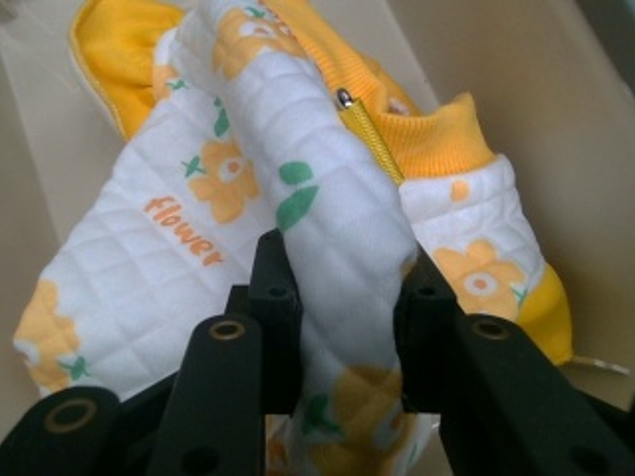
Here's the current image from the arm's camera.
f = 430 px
> the surface at column 54, row 131 vs the surface at column 217, row 183, which is further away
Answer in a sentence.
The surface at column 54, row 131 lies farther out.
> Estimate depth: the surface at column 566, row 334. Answer in a sentence.
Its depth is about 6.2 inches.
> How far apart are the surface at column 217, row 183 and the surface at column 54, row 131 in real space, point to point? Tell me briefly.
approx 4.1 inches
> Judging from the image, how far is the surface at column 592, row 131 from the surface at column 401, row 250? Tell me briefly.
3.5 inches
> Tell me how far it is between the surface at column 566, row 334 and the surface at column 461, row 270. Answer in a sentence.
It comes to 2.2 inches.
> What is the distance between the camera and the surface at column 209, row 151? Tell me briefly.
5.4 inches.
